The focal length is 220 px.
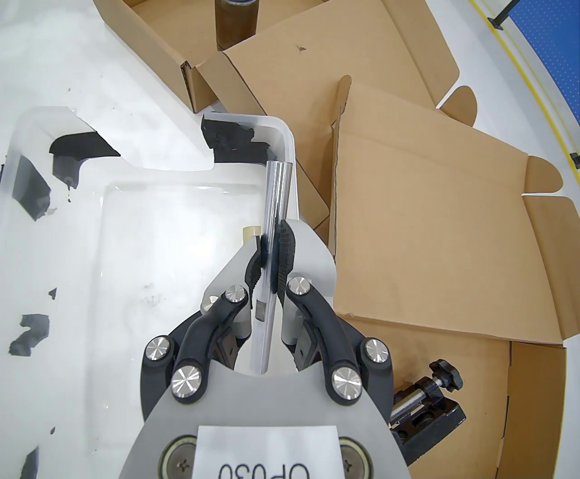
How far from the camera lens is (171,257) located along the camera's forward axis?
8.78 inches

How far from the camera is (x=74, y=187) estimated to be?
222 mm

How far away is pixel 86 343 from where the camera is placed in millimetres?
197

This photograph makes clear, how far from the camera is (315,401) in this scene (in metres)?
0.064

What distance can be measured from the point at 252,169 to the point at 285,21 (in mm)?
169

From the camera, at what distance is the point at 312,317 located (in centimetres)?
7.9

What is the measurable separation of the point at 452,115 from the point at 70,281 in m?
0.538

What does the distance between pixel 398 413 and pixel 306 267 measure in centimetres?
19.7

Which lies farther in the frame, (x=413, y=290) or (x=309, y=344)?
(x=413, y=290)

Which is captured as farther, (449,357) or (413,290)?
(449,357)

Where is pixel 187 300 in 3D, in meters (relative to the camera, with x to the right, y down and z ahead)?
(-0.091, 0.065, 0.218)

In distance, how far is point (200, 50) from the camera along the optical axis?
0.909 feet

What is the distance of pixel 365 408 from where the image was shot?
63 mm

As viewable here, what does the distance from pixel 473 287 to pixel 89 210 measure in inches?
15.55

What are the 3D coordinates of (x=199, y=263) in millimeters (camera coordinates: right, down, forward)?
(-82, 29, 226)

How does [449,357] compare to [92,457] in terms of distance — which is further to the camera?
[449,357]

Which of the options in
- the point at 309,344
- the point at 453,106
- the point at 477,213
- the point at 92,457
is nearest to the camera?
the point at 309,344

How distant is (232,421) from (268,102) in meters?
0.242

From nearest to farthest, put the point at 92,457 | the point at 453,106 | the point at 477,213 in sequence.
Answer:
the point at 92,457 < the point at 477,213 < the point at 453,106

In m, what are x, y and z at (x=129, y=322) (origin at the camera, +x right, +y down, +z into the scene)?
(-0.142, 0.083, 0.206)

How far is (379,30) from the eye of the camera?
27.2 centimetres

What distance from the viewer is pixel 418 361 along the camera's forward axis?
0.780 feet

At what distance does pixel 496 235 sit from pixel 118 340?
1.357 ft
